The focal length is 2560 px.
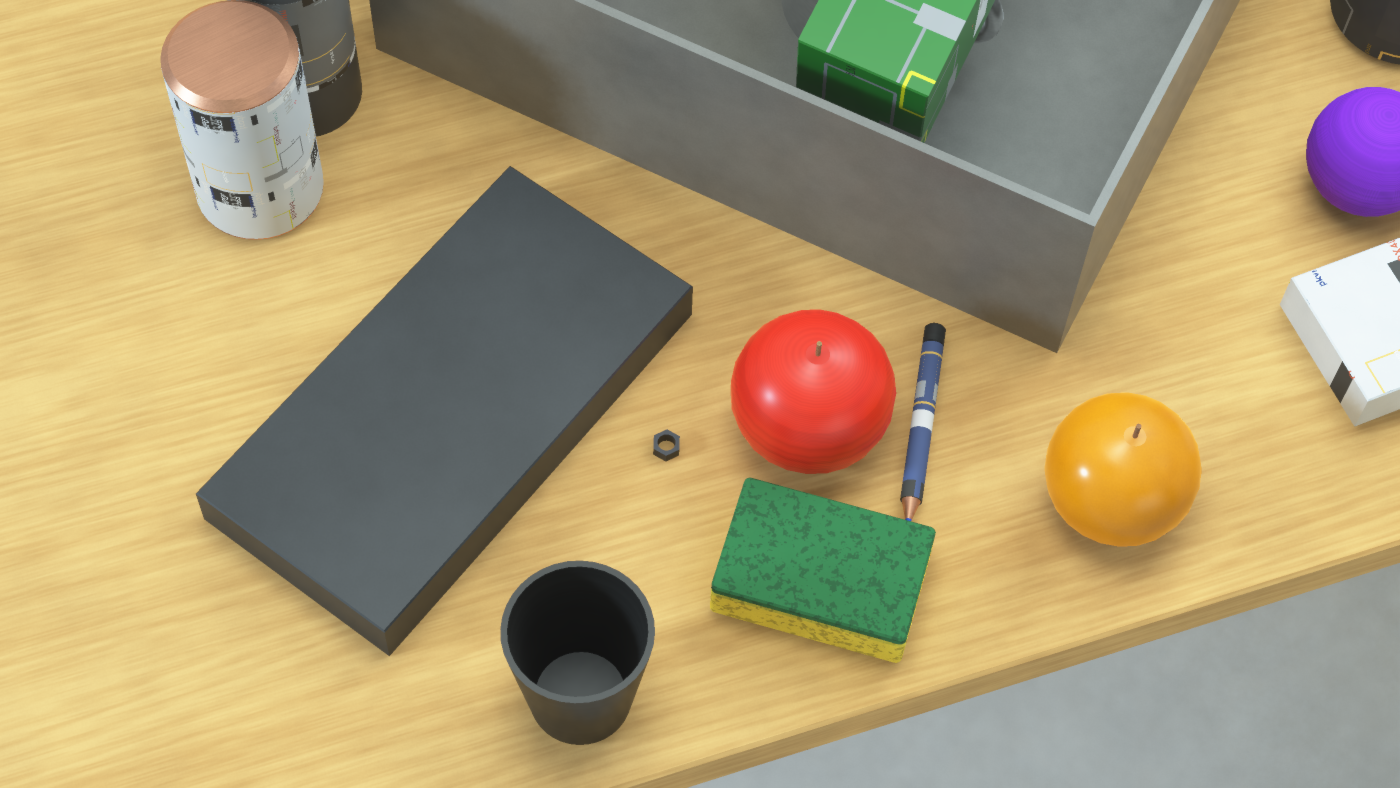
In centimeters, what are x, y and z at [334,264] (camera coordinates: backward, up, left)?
(-131.3, 6.6, 18.7)

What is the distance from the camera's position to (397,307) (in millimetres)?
1268

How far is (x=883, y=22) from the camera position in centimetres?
122.6

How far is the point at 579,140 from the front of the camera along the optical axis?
1.354 m

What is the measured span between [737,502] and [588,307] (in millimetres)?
129

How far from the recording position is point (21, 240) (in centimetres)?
131.6

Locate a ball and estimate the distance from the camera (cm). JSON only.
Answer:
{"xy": [1358, 152], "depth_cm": 129.2}

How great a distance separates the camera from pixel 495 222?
4.242 feet

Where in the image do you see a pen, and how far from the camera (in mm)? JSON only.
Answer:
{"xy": [922, 419], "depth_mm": 1266}

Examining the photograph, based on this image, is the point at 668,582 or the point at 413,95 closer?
the point at 668,582

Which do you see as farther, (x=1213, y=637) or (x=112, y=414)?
(x=1213, y=637)

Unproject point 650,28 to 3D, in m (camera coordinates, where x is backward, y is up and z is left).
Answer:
(-1.242, 0.177, 0.024)

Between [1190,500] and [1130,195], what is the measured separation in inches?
6.88

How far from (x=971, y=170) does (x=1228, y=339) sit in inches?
7.44

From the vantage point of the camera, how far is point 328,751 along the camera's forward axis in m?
1.187

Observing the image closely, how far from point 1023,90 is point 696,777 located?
42.0cm

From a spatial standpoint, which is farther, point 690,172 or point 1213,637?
point 1213,637

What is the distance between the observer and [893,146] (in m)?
1.219

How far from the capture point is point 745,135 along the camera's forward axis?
4.177ft
